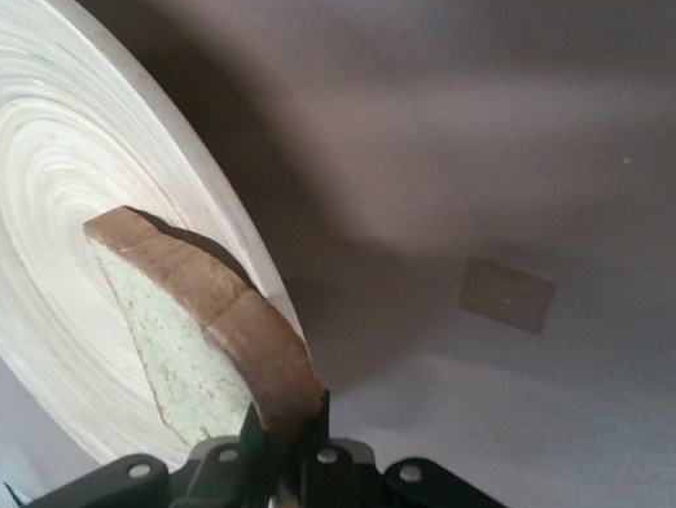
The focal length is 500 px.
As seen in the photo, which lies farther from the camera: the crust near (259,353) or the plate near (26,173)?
plate
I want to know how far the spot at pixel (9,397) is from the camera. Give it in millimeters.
502
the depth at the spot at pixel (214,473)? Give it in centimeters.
11.2
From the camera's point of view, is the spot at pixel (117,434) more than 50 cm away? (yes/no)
no
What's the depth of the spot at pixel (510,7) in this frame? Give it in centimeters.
12.5
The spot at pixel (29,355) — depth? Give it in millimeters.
316
